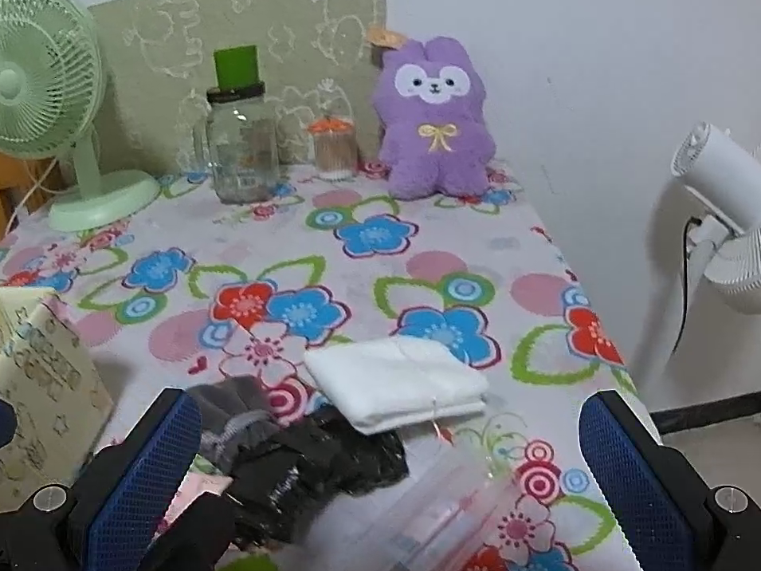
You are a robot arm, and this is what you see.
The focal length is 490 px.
How wide is the purple plush toy at 430,92 from the gripper's point of view?
[A] 6.6 cm
[B] 11.9 cm

[B] 11.9 cm

Let me know the depth of the white cloth at 386,383.
[A] 11.5 cm
[B] 24.5 cm

[B] 24.5 cm

Kindly provide the distance between the purple plush toy at 430,92 and the white cloth at 386,383.
[A] 59.3 cm
[B] 41.2 cm

[B] 41.2 cm

